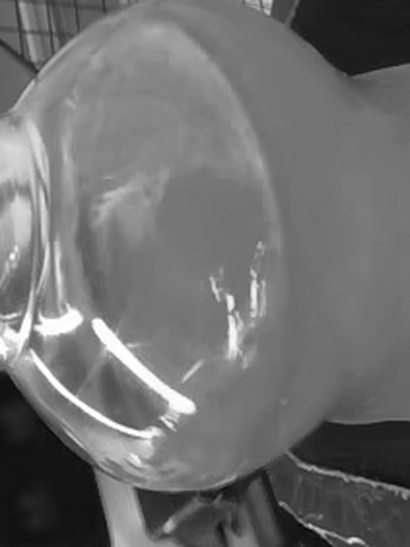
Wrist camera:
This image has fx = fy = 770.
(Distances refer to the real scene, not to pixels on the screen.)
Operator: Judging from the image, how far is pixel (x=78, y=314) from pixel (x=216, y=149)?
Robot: 2.1 cm
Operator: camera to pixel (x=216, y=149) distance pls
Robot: 7.2 cm
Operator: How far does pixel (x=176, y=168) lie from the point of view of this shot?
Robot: 7.3 cm
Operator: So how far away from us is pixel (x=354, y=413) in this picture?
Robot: 8.3 cm
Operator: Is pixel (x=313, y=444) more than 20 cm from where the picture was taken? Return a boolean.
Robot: false
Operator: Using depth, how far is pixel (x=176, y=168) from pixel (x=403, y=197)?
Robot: 2.4 cm
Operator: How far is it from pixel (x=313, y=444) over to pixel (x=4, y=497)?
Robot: 6.8 cm
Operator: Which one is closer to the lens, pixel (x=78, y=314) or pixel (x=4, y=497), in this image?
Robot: pixel (x=78, y=314)
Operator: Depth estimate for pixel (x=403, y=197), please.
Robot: 7.9 cm
